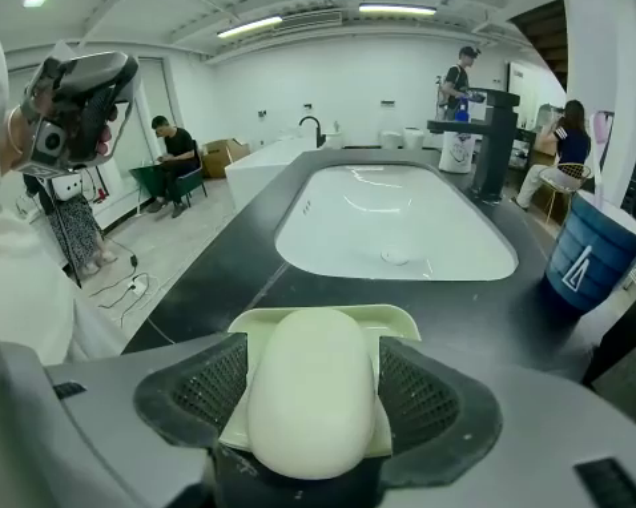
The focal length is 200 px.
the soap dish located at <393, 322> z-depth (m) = 0.142
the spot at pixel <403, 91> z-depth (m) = 3.295
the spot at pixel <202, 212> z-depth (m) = 2.600
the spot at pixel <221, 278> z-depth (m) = 0.190
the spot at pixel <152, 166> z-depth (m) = 2.366
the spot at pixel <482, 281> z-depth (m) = 0.157
